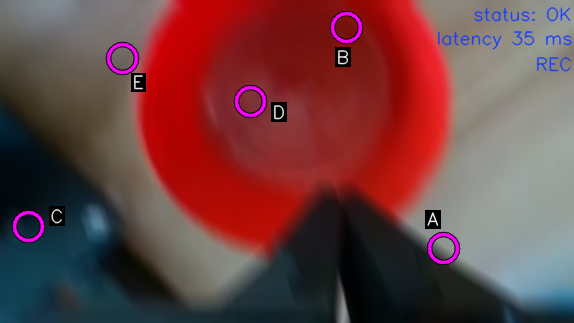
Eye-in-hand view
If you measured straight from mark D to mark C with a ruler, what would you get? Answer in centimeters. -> 12.1 cm
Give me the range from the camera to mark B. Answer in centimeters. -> 20.1 cm
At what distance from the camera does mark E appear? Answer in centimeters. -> 21.3 cm
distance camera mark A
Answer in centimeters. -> 24.2 cm
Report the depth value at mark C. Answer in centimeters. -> 21.8 cm
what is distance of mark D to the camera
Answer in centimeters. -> 21.5 cm
